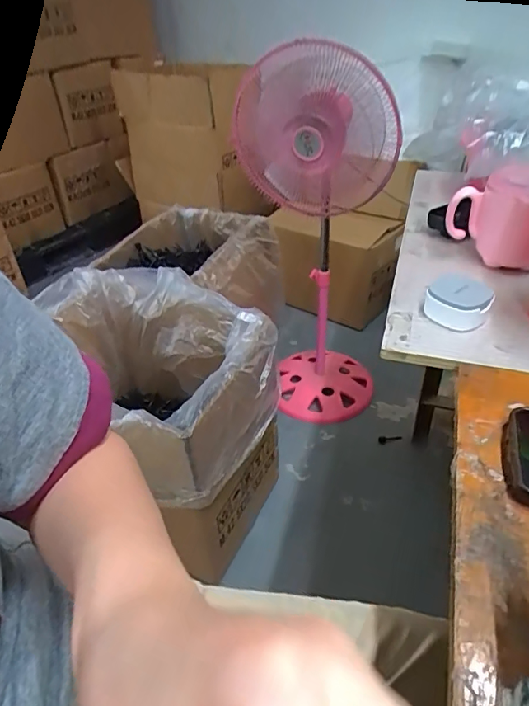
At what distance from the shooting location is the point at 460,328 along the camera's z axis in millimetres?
438

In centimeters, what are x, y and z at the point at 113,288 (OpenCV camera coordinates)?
(-31.9, -13.6, 103.0)

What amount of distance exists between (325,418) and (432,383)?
1.047 ft

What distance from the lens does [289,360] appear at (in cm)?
151.1

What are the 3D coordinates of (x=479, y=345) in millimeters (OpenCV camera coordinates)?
(186, -7, 422)

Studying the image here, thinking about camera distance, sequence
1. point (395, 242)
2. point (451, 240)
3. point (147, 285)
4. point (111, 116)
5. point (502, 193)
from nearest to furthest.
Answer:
point (502, 193) → point (451, 240) → point (147, 285) → point (395, 242) → point (111, 116)

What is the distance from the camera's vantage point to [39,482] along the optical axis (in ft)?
0.851

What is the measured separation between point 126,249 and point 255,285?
0.372 meters

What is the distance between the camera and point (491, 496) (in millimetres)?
305

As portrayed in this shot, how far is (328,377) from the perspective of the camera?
4.676ft

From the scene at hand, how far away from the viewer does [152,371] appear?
1179mm

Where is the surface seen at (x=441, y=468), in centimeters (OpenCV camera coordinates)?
(43.2, 28.1, 119.4)

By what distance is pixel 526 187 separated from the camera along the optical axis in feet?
1.540

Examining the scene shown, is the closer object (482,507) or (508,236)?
(482,507)

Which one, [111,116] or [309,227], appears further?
[111,116]

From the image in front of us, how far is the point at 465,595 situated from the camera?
258mm

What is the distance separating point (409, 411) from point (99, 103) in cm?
200.9

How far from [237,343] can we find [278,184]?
0.483 m

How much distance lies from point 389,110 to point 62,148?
1.720 meters

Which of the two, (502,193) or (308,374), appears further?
(308,374)

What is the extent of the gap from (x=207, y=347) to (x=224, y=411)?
209 mm

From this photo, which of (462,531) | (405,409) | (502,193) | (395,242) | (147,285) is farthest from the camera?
(395,242)

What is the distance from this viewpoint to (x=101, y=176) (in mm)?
2341
